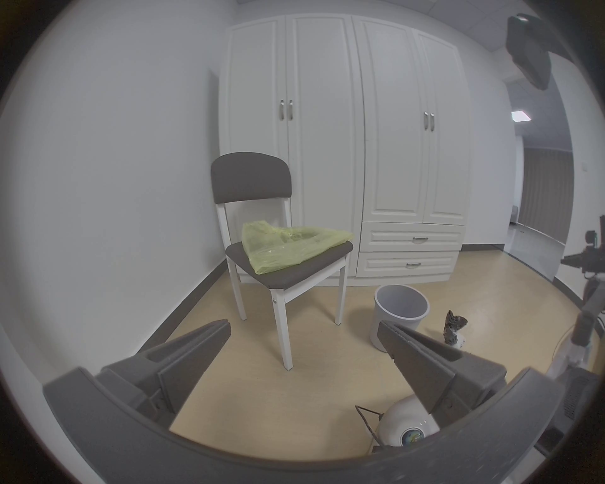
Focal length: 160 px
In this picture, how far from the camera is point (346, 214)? 34.7 in
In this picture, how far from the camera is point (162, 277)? 25.8 in
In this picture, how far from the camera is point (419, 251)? 36.1 in
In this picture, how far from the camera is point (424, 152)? 28.0 in
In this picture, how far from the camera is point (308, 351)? 24.6 in
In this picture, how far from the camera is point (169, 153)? 25.5 in
